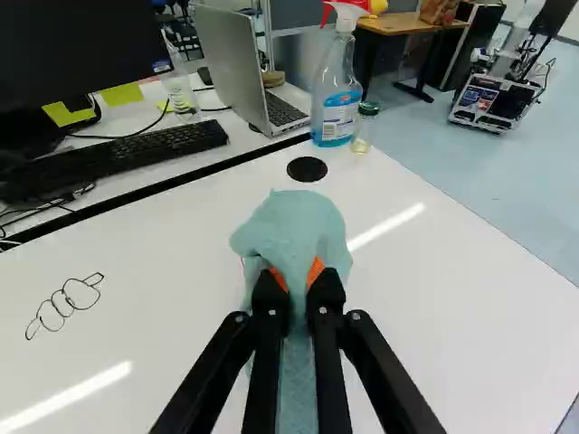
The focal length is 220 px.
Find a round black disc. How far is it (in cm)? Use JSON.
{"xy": [306, 169], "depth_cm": 47.9}
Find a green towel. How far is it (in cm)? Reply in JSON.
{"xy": [296, 226], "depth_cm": 14.4}
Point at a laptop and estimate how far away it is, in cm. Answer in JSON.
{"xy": [226, 32], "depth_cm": 44.6}
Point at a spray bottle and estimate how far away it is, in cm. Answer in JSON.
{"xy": [336, 90], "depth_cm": 43.8}
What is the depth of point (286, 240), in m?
0.137
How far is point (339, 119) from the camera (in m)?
0.480
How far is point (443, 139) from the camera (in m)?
1.972
